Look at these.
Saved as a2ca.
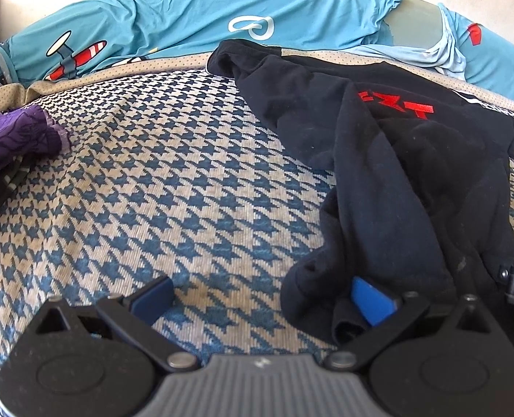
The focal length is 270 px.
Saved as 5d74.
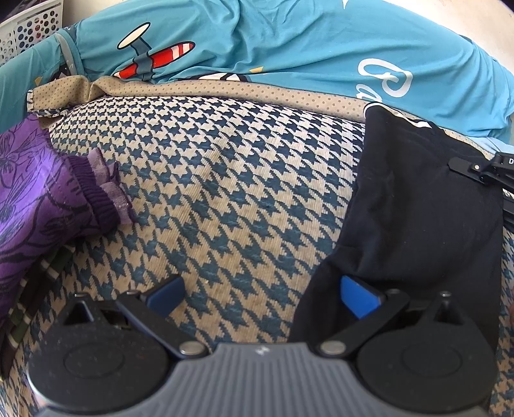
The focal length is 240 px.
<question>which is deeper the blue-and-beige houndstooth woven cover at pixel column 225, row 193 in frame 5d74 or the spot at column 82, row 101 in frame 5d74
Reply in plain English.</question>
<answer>It would be the spot at column 82, row 101 in frame 5d74.</answer>
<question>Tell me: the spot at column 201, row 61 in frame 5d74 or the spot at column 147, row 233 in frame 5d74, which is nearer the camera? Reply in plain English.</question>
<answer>That's the spot at column 147, row 233 in frame 5d74.</answer>
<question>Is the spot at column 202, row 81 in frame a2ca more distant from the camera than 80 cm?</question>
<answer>nope</answer>
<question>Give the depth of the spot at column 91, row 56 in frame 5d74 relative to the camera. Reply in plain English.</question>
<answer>It's roughly 28.5 cm from the lens.</answer>
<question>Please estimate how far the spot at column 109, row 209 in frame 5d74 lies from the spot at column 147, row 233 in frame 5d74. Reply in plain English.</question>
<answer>Close to 3.6 cm.</answer>
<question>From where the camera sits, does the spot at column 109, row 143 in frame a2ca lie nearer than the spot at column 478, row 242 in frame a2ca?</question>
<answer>nope</answer>
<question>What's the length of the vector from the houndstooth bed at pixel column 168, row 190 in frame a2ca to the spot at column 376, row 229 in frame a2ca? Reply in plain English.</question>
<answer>About 15.4 cm.</answer>
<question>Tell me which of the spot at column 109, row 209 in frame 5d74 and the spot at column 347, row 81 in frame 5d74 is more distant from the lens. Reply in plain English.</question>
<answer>The spot at column 347, row 81 in frame 5d74 sits farther back.</answer>
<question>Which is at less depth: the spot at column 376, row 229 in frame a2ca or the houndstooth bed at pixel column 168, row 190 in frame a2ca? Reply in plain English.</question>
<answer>the spot at column 376, row 229 in frame a2ca</answer>
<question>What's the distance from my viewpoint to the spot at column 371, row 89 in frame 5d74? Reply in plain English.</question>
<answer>26.0 cm, roughly.</answer>
